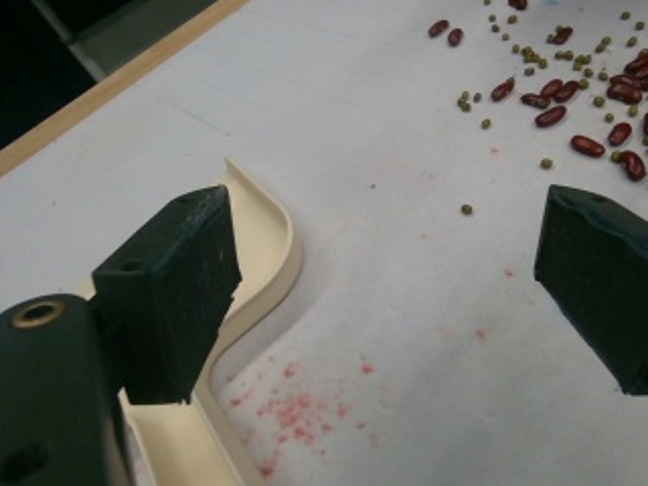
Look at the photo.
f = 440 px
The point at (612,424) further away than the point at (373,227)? no
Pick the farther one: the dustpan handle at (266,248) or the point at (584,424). the dustpan handle at (266,248)
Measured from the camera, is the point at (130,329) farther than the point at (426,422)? no
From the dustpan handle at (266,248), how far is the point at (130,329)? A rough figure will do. about 146 mm
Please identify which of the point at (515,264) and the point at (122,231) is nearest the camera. the point at (515,264)
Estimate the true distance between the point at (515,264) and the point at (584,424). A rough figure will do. about 64 mm
